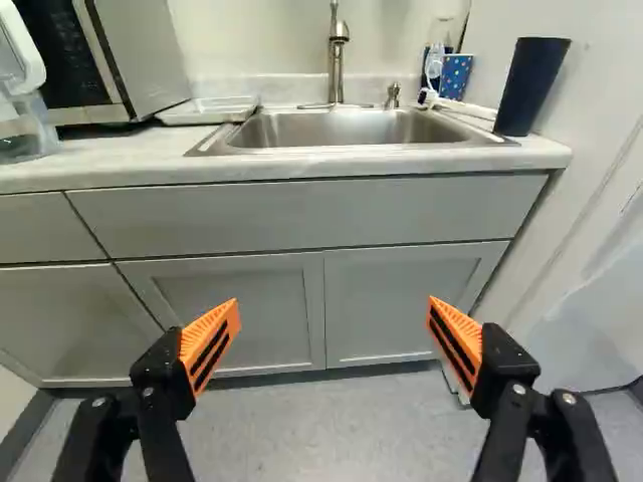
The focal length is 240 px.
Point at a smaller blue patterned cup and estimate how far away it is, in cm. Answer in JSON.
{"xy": [456, 64], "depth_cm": 70.4}
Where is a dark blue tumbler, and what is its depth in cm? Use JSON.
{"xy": [539, 55], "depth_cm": 41.2}
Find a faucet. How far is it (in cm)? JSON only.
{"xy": [338, 35], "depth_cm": 53.8}
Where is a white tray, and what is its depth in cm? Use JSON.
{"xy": [226, 104], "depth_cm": 83.6}
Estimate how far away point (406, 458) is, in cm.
75.2
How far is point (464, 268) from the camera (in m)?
0.63
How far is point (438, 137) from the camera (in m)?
0.66
